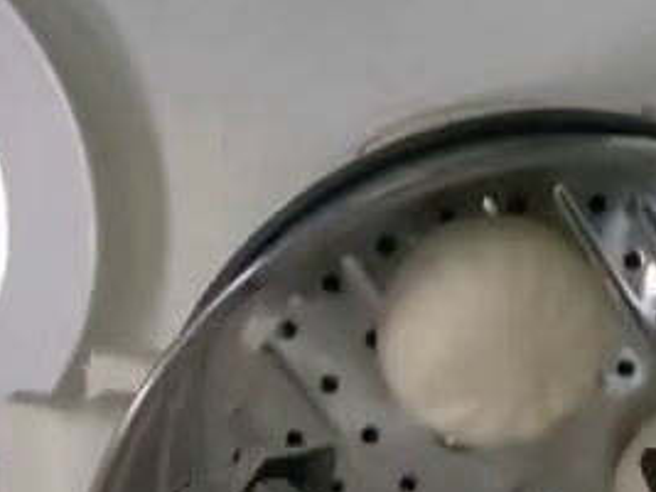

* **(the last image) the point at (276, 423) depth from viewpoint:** 30.0 cm.
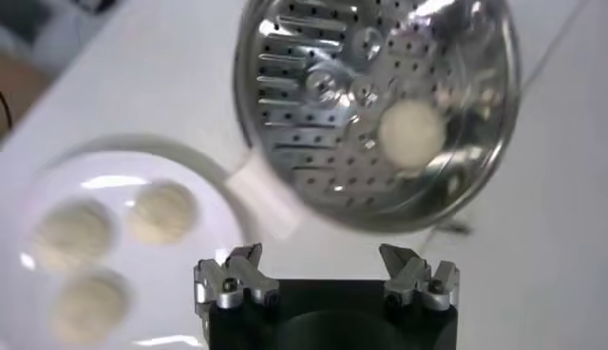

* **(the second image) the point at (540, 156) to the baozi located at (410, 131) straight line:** 42.9 cm.
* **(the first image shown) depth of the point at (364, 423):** 29.8 cm.
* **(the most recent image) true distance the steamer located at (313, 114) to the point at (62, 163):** 34.1 cm.
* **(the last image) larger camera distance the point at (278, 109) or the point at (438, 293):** The point at (278, 109).
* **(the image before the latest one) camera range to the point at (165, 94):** 41.9 cm.
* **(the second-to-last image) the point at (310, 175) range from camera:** 42.3 cm.
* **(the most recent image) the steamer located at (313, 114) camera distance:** 34.8 cm.
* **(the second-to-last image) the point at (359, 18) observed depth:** 40.4 cm.
